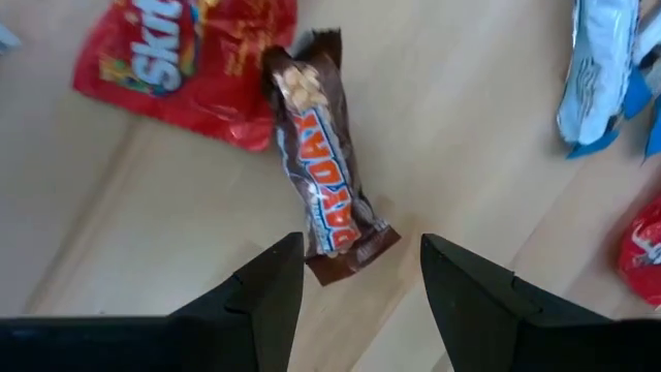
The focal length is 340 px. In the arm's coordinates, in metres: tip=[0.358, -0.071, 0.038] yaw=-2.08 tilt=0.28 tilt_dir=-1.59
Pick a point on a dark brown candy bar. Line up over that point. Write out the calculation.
Dark brown candy bar: at (321, 177)
Where the gripper would land: (347, 228)
Gap right in the picture: about -0.010 m
Gap up in the picture: about 0.021 m
Picture right, in the arm's axes = (cos(yaw), sin(yaw)) = (cos(-2.08), sin(-2.08)) = (-0.487, -0.873)
Picture up, in the arm's axes = (-sin(yaw), cos(yaw)) = (0.873, -0.487)
Move = gap right * picture right + gap up * picture up = -0.010 * (-0.487, -0.873) + 0.021 * (0.873, -0.487) = (0.023, -0.001) m
Target = tip + move = (0.358, -0.071) + (0.023, -0.001) = (0.381, -0.072) m
Distance to move = sqrt(0.023^2 + (-0.001)^2) = 0.023 m
Lined up to begin with (within 0.02 m)? 0.023 >= 0.02, so no
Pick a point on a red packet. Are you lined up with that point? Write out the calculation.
Red packet: at (177, 52)
Where the gripper would land: (347, 228)
Gap right in the picture: about -0.056 m
Gap up in the picture: about 0.064 m
Picture right, in the arm's axes = (cos(yaw), sin(yaw)) = (cos(-2.08), sin(-2.08)) = (-0.487, -0.873)
Picture up, in the arm's axes = (-sin(yaw), cos(yaw)) = (0.873, -0.487)
Move = gap right * picture right + gap up * picture up = -0.056 * (-0.487, -0.873) + 0.064 * (0.873, -0.487) = (0.083, 0.018) m
Target = tip + move = (0.358, -0.071) + (0.083, 0.018) = (0.441, -0.053) m
Distance to move = sqrt(0.083^2 + 0.018^2) = 0.085 m
Lined up (within 0.02 m)? 0.085 >= 0.02, so no
